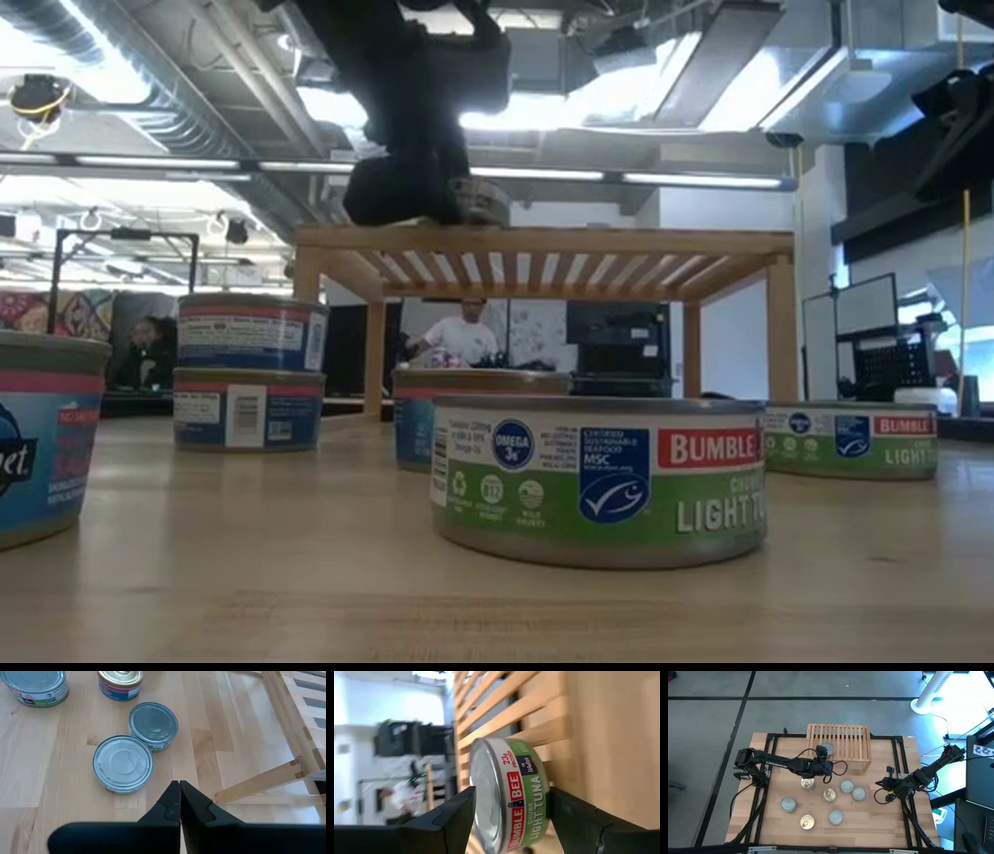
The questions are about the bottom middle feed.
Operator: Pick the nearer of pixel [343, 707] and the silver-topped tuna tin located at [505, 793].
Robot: The silver-topped tuna tin located at [505, 793], I think.
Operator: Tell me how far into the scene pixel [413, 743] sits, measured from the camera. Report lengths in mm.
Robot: Close to 2593 mm.
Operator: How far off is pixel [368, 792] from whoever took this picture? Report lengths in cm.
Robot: About 288 cm.
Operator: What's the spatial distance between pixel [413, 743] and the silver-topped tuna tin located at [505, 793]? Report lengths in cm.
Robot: Around 286 cm.
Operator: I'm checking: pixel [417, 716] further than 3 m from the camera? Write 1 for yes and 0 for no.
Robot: 1
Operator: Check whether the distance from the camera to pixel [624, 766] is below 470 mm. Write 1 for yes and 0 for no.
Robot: 1
